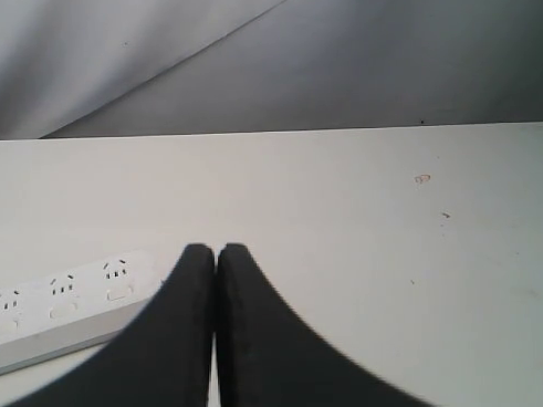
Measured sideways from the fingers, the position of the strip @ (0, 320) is 15.2cm left.
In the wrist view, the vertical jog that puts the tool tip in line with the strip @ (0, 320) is 18.0cm down.
